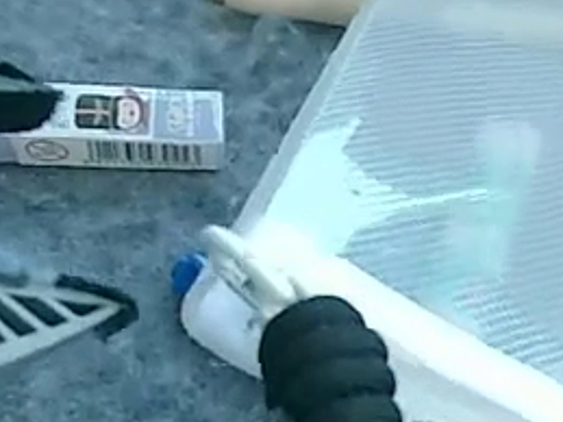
<question>Straight-line distance, the point at (205, 11) to the small white rectangular box at (103, 127)?
a. 0.031 metres
b. 0.060 metres</question>
<answer>b</answer>
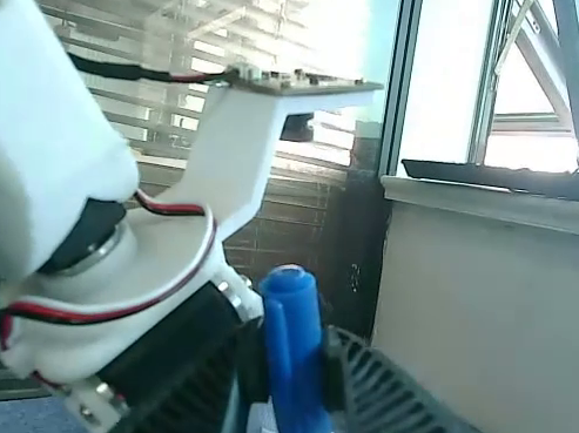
<question>Straight-line distance, the point at (404, 327) to the blue-capped pen at (289, 339)?
a. 0.605 metres
b. 1.925 metres
c. 1.079 metres</question>
<answer>a</answer>
